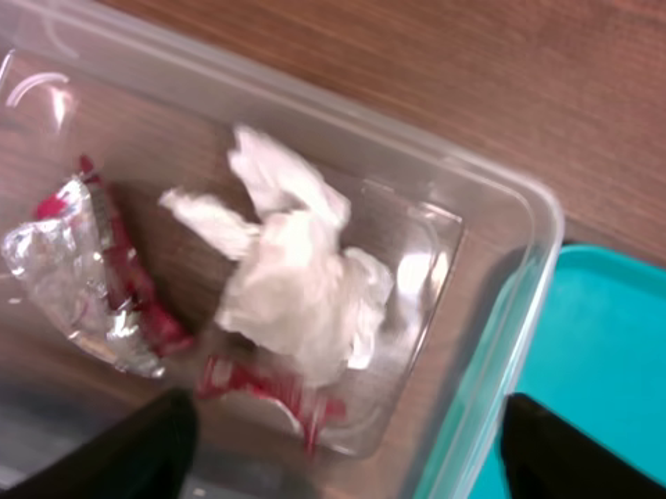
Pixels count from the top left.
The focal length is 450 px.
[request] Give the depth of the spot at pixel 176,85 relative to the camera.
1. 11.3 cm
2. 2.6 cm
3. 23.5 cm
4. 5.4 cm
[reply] 3
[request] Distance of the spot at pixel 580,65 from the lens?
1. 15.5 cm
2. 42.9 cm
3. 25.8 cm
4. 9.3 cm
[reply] 3
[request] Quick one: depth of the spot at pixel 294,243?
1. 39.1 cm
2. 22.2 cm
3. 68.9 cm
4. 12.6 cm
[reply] 2
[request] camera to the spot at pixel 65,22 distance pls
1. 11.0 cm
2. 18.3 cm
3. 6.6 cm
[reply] 2
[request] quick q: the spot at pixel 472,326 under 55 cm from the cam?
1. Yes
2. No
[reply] 1
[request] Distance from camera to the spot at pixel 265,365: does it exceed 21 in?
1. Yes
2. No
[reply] 2
